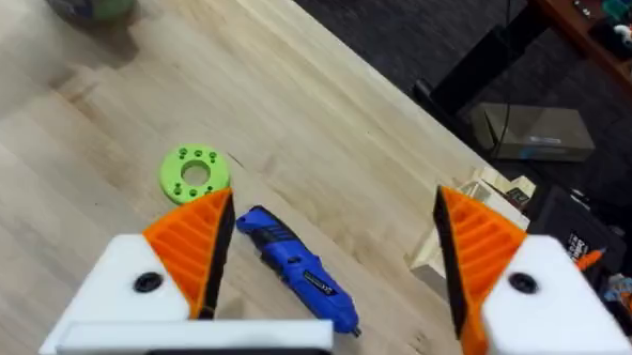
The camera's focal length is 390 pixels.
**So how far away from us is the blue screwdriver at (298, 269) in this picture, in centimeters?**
49.5 centimeters

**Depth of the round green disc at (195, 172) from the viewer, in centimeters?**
54.4 centimeters

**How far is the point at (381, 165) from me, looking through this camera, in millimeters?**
642 millimeters

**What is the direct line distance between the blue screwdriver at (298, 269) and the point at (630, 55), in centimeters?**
124.6 centimeters

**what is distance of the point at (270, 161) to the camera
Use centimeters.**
58.7 centimeters

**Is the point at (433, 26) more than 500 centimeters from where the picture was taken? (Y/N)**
N

